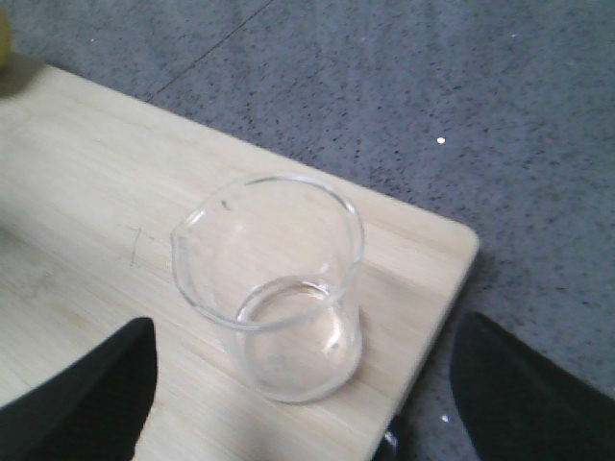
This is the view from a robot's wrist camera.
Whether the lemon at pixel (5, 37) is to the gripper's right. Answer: no
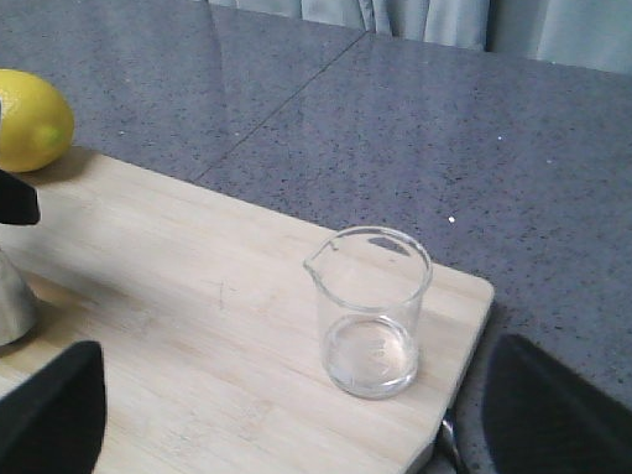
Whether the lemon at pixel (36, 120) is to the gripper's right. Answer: no
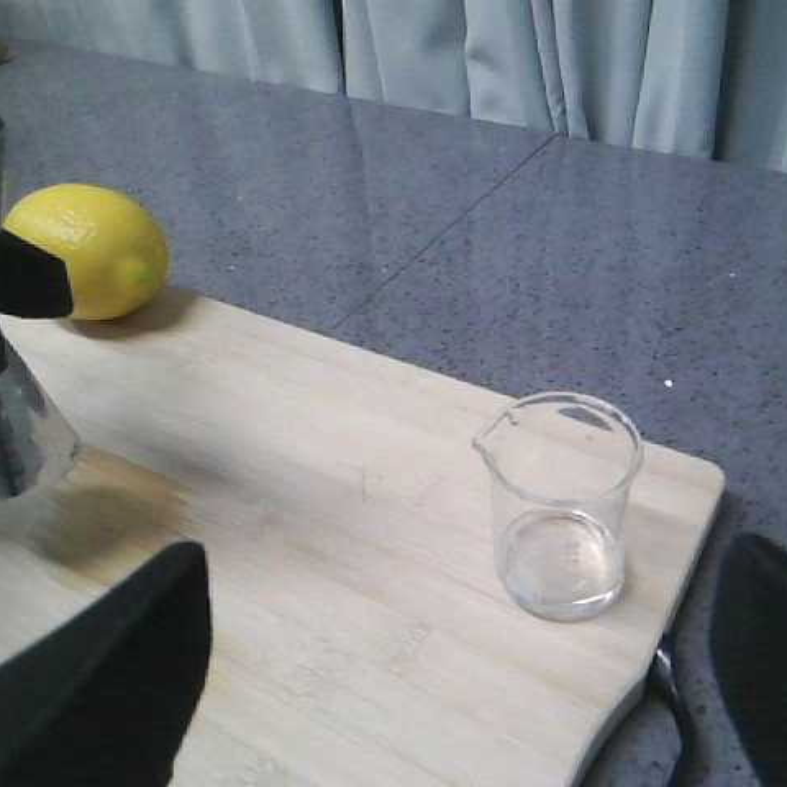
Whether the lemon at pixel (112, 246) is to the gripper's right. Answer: no
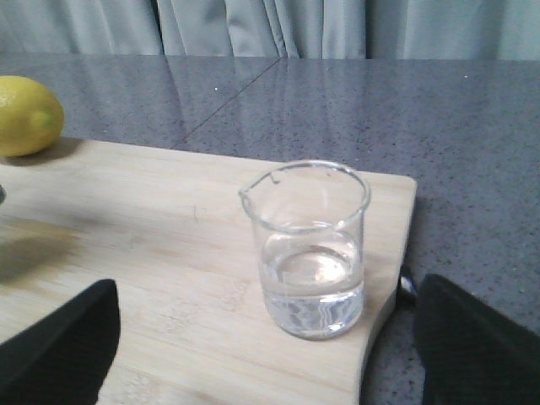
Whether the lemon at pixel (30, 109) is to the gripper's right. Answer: no
